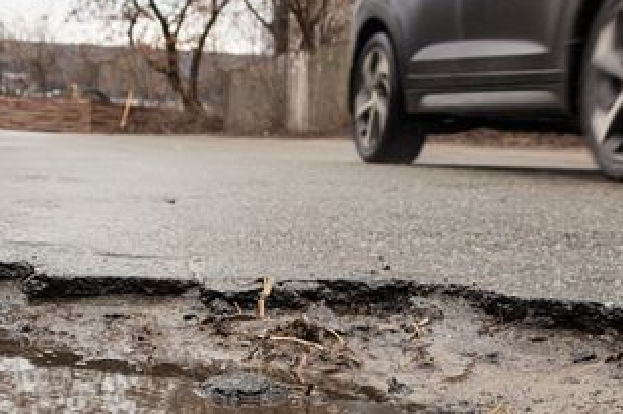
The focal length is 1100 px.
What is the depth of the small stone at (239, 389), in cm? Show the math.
Edge pixels: (199, 387), (290, 387)
True span: about 16.4 cm
Span in pixels = 290 - 199 = 91 px
Distance = focal length * true span / span in pixels = 1100 * 16.4 / 91 = 198.2 cm
